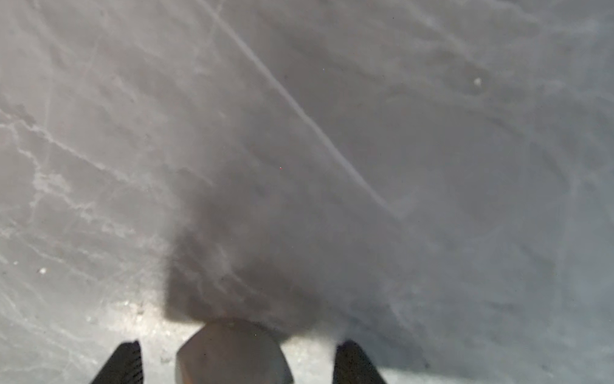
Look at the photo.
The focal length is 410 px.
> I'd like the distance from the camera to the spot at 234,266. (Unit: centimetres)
10.3 cm
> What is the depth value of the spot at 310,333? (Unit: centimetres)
10.8 cm
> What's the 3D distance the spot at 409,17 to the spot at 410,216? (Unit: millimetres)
41 mm
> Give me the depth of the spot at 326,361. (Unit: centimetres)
11.0 cm
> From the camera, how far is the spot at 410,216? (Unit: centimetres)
9.9 cm
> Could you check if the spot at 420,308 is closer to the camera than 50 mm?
no
